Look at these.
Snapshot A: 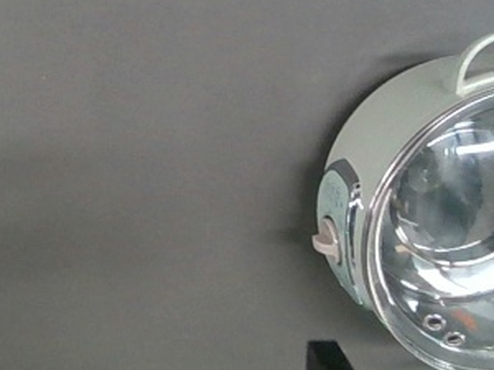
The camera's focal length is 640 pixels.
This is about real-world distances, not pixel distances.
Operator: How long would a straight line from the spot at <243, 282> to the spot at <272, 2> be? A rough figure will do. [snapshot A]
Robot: 0.27 m
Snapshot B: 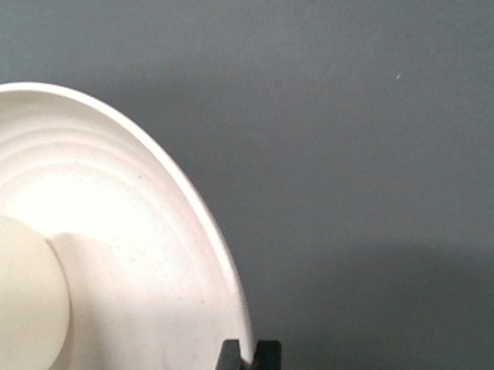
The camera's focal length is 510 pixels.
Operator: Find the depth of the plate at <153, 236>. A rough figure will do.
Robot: 0.19 m
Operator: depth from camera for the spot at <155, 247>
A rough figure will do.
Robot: 0.19 m
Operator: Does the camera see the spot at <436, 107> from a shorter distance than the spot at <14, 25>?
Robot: yes
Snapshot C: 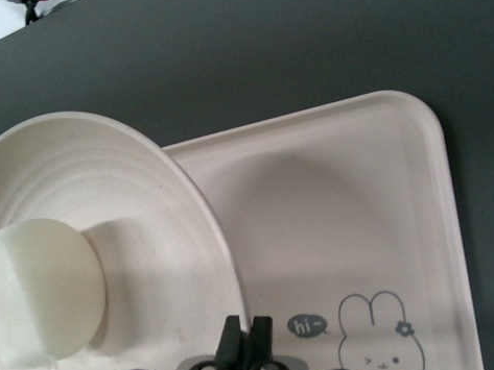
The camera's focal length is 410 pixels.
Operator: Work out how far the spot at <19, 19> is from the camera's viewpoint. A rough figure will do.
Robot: 0.40 m
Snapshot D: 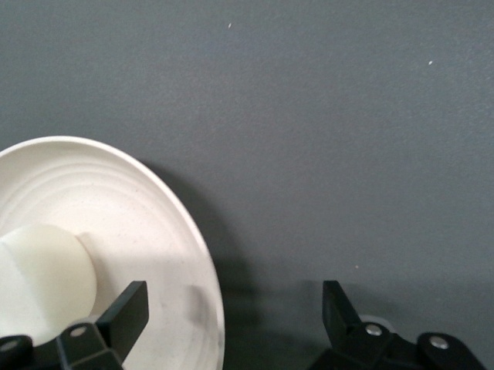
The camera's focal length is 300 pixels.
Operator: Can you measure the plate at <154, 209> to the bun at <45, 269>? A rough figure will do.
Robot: 0.06 m
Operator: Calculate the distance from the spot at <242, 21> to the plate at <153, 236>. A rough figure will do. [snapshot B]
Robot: 0.27 m
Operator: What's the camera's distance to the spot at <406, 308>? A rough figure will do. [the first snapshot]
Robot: 0.52 m
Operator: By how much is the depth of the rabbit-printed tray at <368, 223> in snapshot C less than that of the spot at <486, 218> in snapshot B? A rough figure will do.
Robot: 0.08 m
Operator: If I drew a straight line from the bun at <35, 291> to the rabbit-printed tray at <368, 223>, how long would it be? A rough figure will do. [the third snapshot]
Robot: 0.18 m
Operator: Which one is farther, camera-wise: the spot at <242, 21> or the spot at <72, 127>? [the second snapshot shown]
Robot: the spot at <242, 21>
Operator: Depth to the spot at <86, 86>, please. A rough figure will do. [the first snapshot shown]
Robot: 0.55 m
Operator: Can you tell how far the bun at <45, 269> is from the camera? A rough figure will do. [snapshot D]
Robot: 0.15 m
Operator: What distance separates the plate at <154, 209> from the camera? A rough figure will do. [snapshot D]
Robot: 0.17 m
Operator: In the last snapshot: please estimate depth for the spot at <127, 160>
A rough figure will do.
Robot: 0.15 m
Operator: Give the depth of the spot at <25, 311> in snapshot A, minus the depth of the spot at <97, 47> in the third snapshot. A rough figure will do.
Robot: 0.26 m
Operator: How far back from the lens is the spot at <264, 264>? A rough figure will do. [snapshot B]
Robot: 0.40 m
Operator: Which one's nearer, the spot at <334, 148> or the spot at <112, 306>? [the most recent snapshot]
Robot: the spot at <112, 306>
